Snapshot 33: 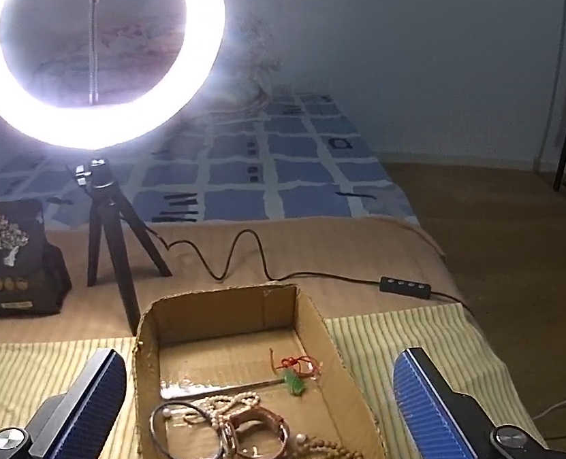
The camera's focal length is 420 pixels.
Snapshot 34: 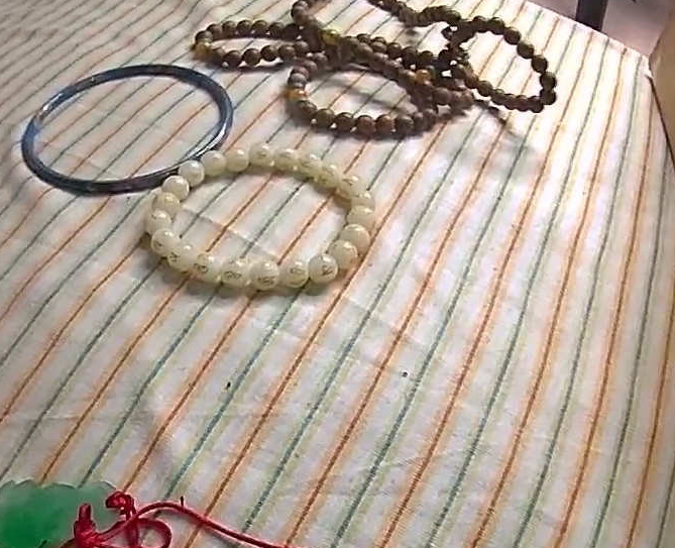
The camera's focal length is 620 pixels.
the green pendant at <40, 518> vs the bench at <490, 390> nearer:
green pendant
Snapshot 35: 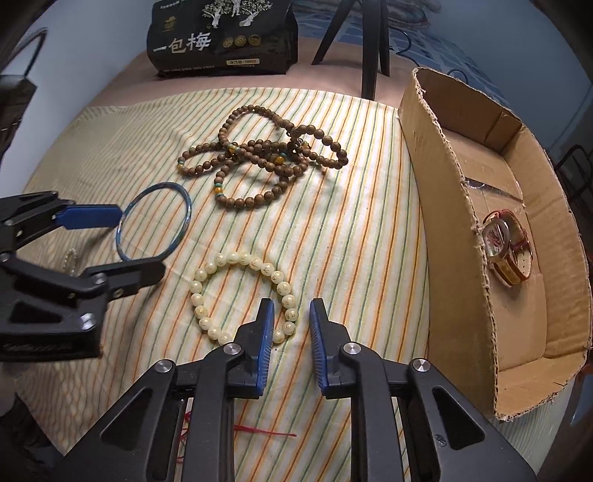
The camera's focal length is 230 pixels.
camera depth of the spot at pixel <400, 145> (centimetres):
17.3
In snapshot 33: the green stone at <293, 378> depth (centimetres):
39.6
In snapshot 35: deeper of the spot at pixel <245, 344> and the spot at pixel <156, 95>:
spot at pixel <156, 95>
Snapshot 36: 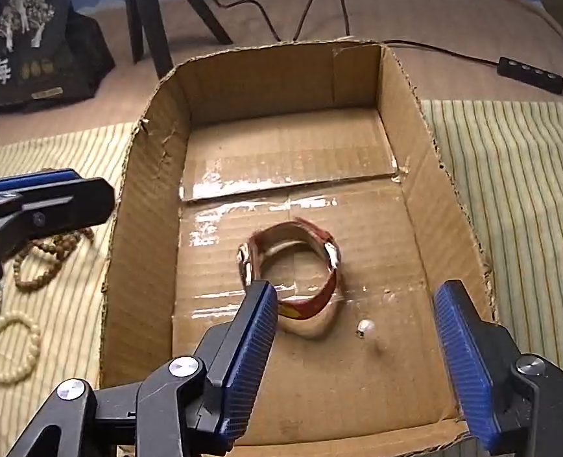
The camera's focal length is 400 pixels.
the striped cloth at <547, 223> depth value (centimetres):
22.7
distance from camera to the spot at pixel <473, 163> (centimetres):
26.3
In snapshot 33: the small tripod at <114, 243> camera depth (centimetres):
44.7
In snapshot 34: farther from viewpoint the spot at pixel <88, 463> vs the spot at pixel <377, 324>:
spot at pixel <377, 324>
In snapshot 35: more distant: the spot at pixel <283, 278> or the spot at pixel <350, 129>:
spot at pixel <350, 129>
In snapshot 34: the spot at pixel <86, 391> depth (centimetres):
13.6
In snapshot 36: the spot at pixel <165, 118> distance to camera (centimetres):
27.5
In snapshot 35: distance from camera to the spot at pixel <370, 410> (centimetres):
4.7
